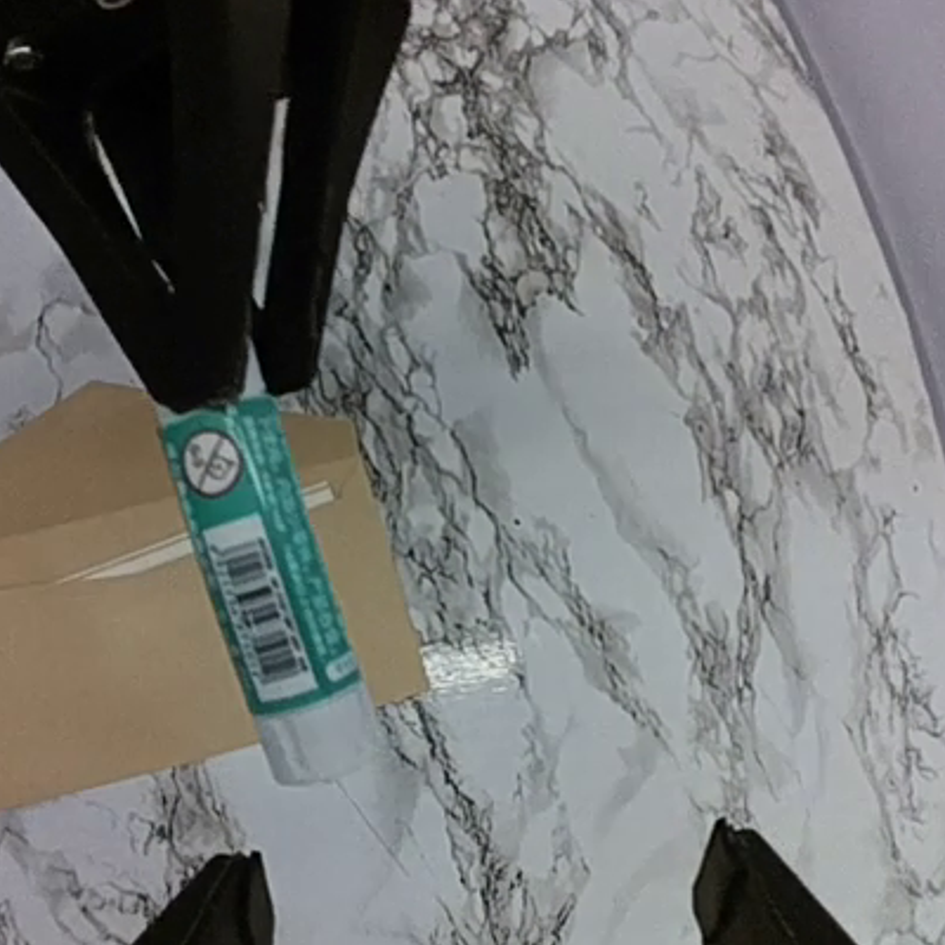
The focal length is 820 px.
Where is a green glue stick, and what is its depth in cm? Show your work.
Position in the image: (261, 563)
Edges: (213, 410), (331, 779)
Size in pixels = √((331 − 213)² + (779 − 410)²) = 387 px
True size ≈ 6.0 cm
Depth = focal length × true size ÷ size in pixels = 820 × 6.0 ÷ 387 = 12.7 cm
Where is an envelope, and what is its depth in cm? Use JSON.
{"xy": [62, 639], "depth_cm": 30.8}
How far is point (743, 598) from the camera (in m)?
0.415
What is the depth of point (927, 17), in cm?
49.0
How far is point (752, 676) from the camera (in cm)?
40.5
